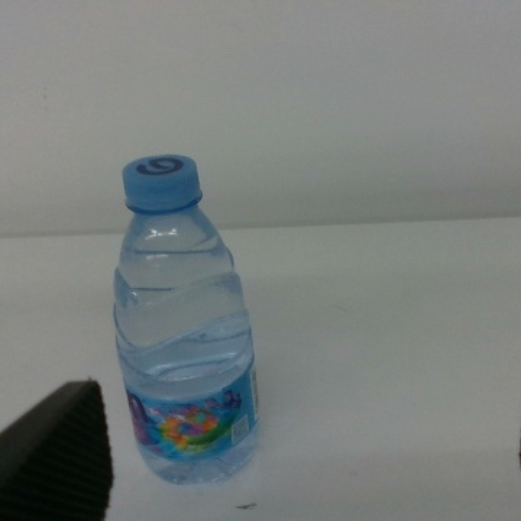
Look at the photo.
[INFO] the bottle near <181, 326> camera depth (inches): 11.4
